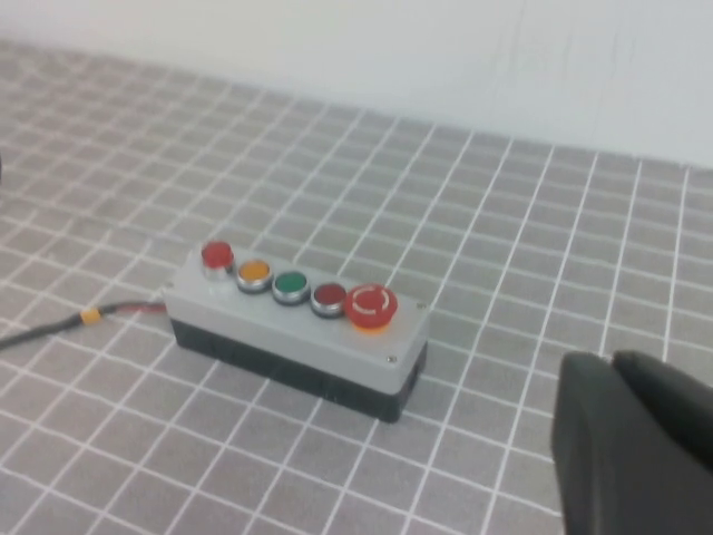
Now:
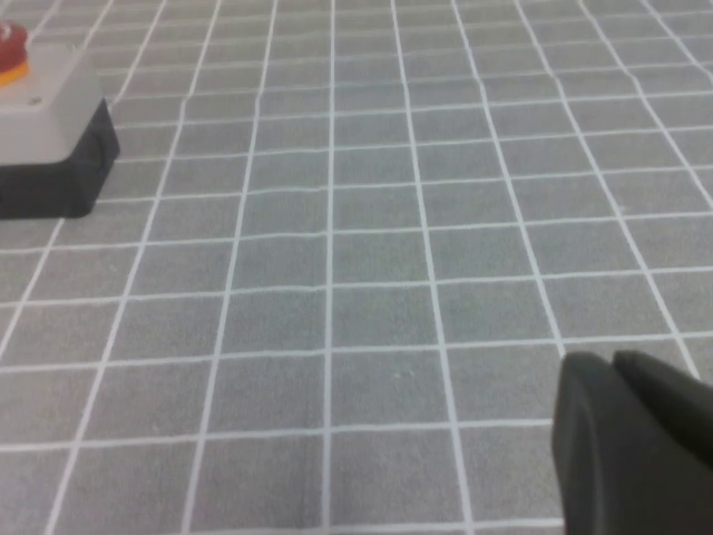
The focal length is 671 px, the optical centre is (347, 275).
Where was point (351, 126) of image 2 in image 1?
hidden
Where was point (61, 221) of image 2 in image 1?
[377, 422]
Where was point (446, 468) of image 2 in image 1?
out of view
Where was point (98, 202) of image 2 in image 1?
[403, 413]
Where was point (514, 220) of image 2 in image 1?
out of view
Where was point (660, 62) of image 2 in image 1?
out of view
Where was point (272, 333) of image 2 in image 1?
out of view
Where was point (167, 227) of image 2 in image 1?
[447, 458]
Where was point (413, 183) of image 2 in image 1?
hidden
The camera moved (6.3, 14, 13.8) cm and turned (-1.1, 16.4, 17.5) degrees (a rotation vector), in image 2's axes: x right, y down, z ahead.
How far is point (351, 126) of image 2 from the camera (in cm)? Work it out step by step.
Same point in image 1: hidden, so can't triangulate
Estimated depth ≈ 41.2 cm
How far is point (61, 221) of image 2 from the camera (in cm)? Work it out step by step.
Same point in image 1: (377, 422)
Lens distortion: small
Corrected for the turn = (377, 422) rotated by (1.1, -16.4, -17.5) degrees = (227, 425)
Parallax in y = 425 - 221 = 204 px
Pixels from centre = 425 - 275 = 150 px
Depth = (focal length · move down - pixels from centre · move ahead) / parallax = (671 · 14 - 150 · 13.8) / 204 = (9394 - 2070) / 204 = 7324 / 204 = 35.9 cm
